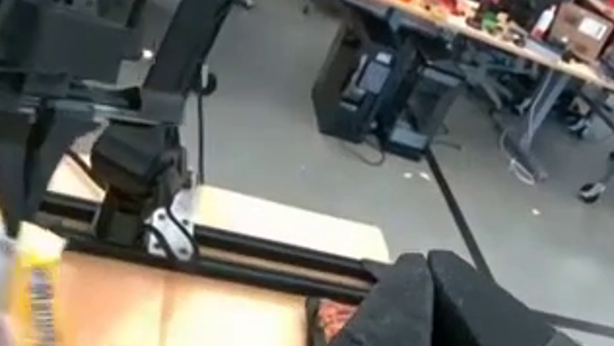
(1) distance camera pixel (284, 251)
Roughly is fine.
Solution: around 0.8 meters
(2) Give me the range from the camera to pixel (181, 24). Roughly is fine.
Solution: around 0.6 meters
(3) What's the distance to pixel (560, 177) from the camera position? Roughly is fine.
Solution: around 3.8 meters
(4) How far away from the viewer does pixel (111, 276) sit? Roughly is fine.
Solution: around 0.7 meters
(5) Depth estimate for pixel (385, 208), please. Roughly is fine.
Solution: around 2.8 meters
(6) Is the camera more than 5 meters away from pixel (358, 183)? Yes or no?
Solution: no
